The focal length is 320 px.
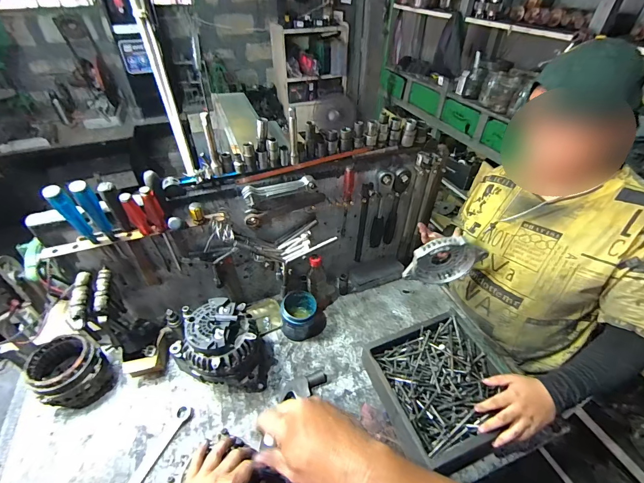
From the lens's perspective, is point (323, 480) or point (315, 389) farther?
point (315, 389)

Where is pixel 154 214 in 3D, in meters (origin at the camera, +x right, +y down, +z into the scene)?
(-0.322, -0.051, 0.628)

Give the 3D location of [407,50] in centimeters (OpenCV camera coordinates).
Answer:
(60.3, -133.7, 227.6)

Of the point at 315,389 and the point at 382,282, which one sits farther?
the point at 382,282

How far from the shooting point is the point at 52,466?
0.637 meters

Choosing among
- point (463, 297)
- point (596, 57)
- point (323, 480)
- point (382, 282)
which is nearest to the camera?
point (323, 480)

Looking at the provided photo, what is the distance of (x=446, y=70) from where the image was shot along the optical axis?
5.224 feet

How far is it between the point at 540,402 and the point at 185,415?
71.6 centimetres

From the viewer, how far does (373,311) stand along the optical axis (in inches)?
36.31

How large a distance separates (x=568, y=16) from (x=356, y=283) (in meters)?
1.244

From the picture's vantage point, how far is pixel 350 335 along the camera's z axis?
2.836ft

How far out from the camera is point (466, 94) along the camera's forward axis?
1.589 meters

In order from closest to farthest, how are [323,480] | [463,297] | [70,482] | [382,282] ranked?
[323,480], [70,482], [463,297], [382,282]

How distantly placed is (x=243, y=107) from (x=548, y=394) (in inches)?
46.15

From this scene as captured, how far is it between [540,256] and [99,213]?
89.0 centimetres

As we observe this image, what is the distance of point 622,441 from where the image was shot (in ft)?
3.463

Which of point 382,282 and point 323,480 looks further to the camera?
point 382,282

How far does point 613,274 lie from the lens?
637 millimetres

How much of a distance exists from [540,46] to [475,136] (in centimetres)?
47.9

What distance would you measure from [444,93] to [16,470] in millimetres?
2023

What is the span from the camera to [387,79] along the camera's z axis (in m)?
2.161

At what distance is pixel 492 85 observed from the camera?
56.92 inches

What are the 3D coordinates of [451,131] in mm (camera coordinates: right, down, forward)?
(698, -593, 1741)
